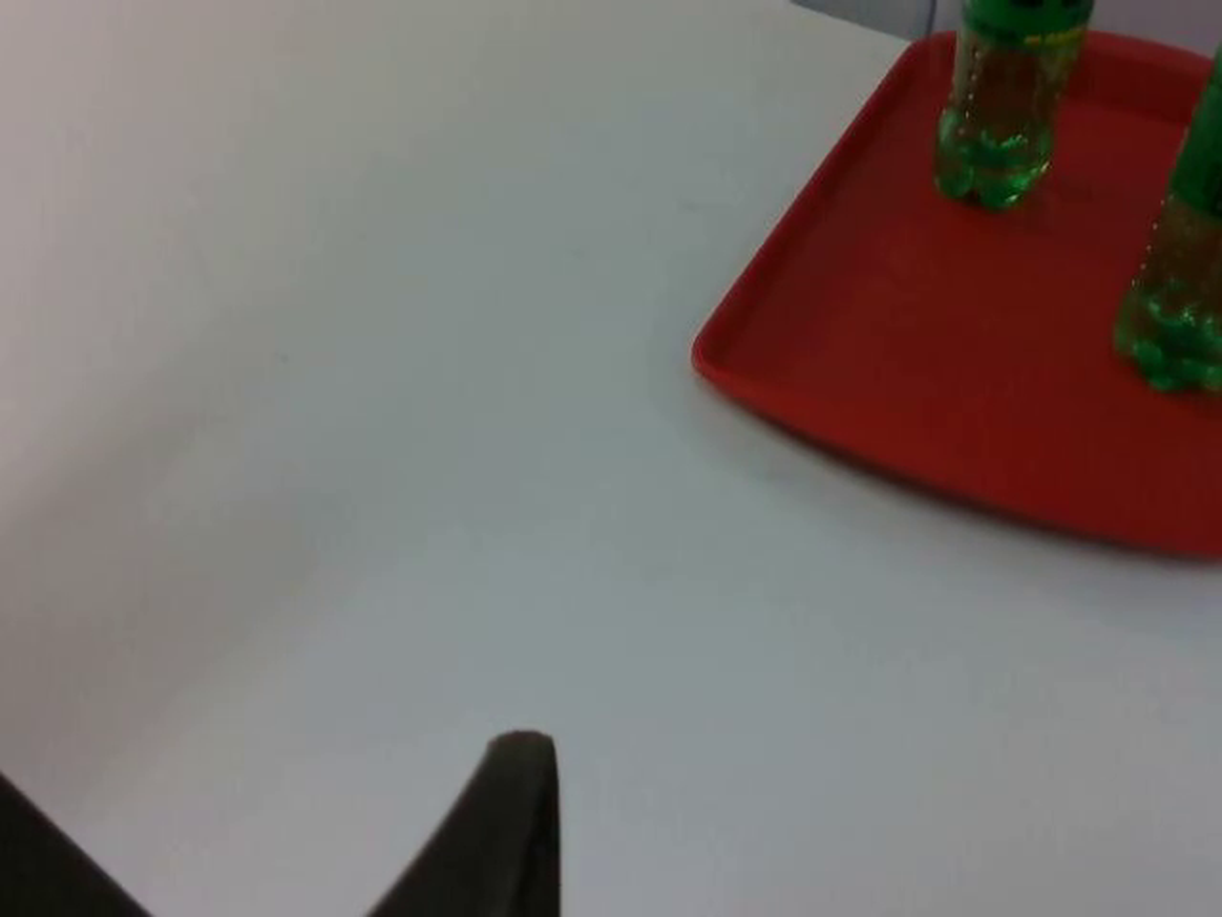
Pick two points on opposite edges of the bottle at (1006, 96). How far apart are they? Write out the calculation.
Real size ≈ 5.2 cm
Endpoints: (954, 85), (1057, 107)
Size in the image = √((1057 - 954)² + (107 - 85)²) = 105 px
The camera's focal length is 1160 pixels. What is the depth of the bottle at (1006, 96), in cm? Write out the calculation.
Distance from the camera = focal length · real size / size in the image = 1160 · 5.2 / 105 = 57.4 cm
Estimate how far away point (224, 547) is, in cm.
50.0
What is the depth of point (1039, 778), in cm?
41.7
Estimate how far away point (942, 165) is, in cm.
63.7
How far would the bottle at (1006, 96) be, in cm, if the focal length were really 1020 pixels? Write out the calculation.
Distance from the camera = focal length · real size / size in the image = 1020 · 5.2 / 105 = 50.5 cm
